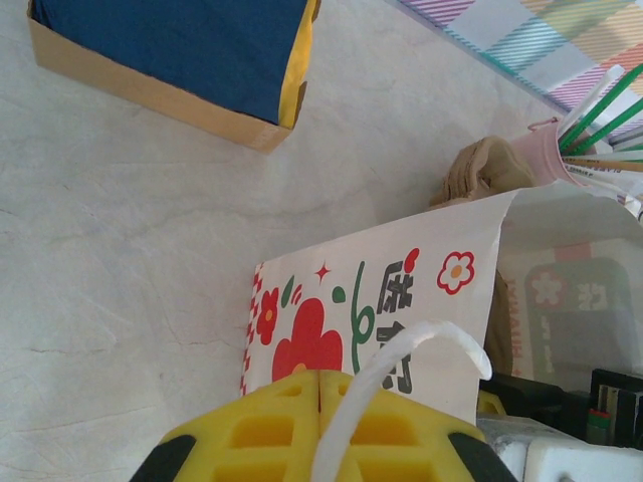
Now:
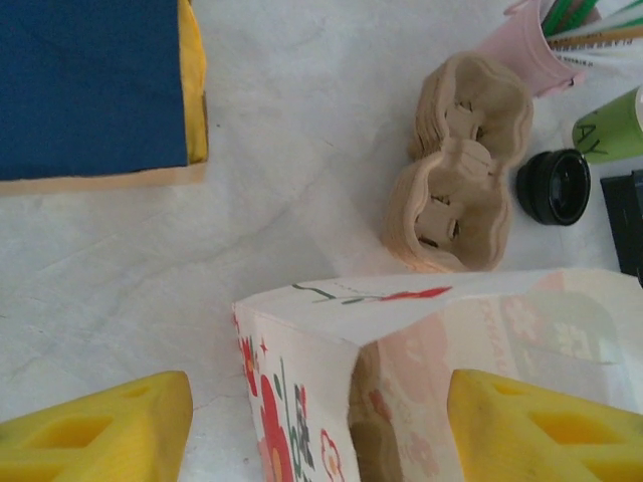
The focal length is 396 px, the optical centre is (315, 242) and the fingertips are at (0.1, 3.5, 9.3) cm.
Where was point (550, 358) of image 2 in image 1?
[567, 317]
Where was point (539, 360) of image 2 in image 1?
[555, 322]
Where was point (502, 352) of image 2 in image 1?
[519, 324]
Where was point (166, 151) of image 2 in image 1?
[263, 109]
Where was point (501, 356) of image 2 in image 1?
[517, 328]
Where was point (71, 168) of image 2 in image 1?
[189, 88]
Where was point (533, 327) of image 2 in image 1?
[557, 293]
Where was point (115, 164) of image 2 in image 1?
[223, 101]
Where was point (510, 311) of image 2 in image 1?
[536, 284]
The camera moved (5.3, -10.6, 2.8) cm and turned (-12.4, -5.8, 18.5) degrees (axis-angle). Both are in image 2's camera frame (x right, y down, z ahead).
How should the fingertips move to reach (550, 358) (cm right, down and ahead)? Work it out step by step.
In image 1: (567, 317)
Lens distortion: small
With the camera's turn undone = (567, 317) rotated by (12.4, 5.8, -18.5) degrees = (626, 137)
Disparity in y = 137 - 358 = -221 px
Pixels from centre = 137 - 242 = -105 px
Depth = (focal length * move down - pixels from centre * move ahead) / disparity = (396 * (-10.6) - (-105) * 2.8) / (-221) = (-4197.6 - (-294)) / (-221) = -3903.6 / (-221) = 17.7 cm
Right of the camera ≈ 10.6 cm
Down from the camera ≈ 5.3 cm
From the fingertips = (right, down, depth) - fingertips = (10.6, 5.3, 17.7) - (0.1, 3.5, 9.3) = (10.5, 1.8, 8.4) cm
Between the fingers? no
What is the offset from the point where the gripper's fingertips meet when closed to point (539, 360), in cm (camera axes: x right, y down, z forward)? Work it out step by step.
In image 1: (555, 322)
Lens distortion: small
With the camera's turn undone = (555, 322) rotated by (12.4, 5.8, -18.5) degrees = (614, 147)
Disparity in y = 147 - 360 = -213 px
Pixels from centre = 147 - 242 = -95 px
Depth = (focal length * move down - pixels from centre * move ahead) / disparity = (396 * (-10.6) - (-95) * 2.8) / (-213) = (-4197.6 - (-266)) / (-213) = -3931.6 / (-213) = 18.5 cm
Right of the camera ≈ 10.6 cm
Down from the camera ≈ 5.6 cm
From the fingertips = (right, down, depth) - fingertips = (10.6, 5.6, 18.5) - (0.1, 3.5, 9.3) = (10.5, 2.1, 9.2) cm
Between the fingers? no
